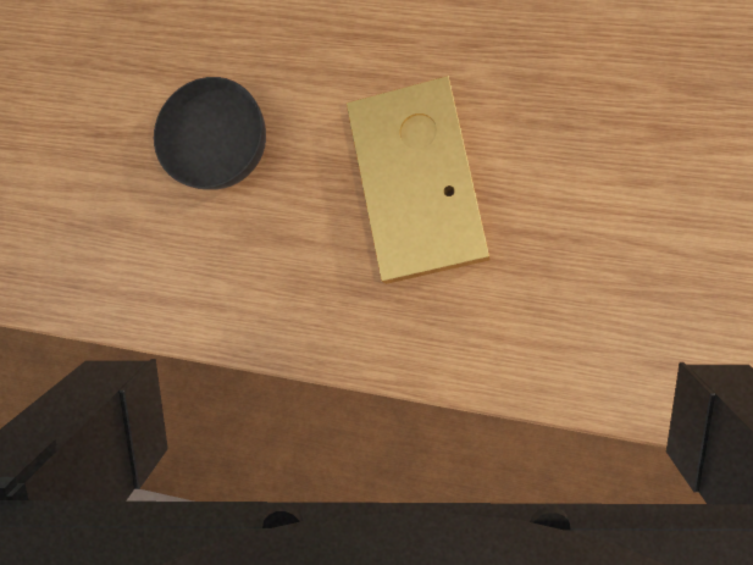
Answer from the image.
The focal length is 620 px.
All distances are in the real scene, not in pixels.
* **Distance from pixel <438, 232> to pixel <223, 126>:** 19.6 centimetres
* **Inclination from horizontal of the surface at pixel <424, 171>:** 0°
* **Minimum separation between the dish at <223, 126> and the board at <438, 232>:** 6.6 centimetres
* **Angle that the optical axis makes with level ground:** 75°
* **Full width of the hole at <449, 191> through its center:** 0.8 centimetres
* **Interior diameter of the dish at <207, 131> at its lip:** 8.6 centimetres
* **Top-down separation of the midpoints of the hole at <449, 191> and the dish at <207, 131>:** 19.4 centimetres
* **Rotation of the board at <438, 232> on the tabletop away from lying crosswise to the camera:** 79°
